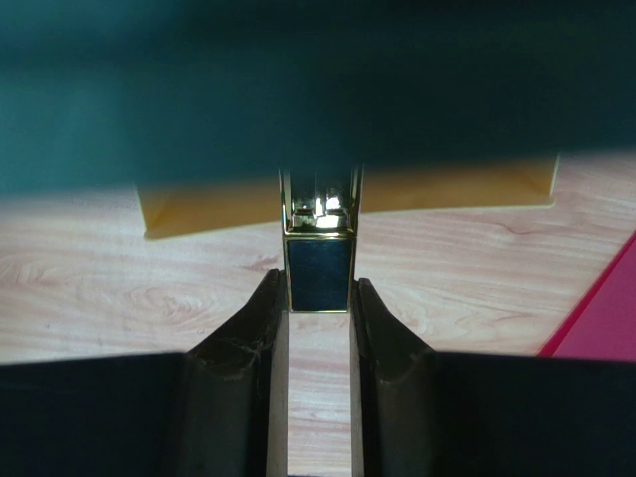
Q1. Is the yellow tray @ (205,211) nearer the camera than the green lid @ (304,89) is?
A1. no

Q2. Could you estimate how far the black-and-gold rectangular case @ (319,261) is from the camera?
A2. 13.5 cm

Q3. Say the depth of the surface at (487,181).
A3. 25.1 cm

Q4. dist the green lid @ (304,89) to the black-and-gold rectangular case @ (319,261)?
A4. 11.5 cm

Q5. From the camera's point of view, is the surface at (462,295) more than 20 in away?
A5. no

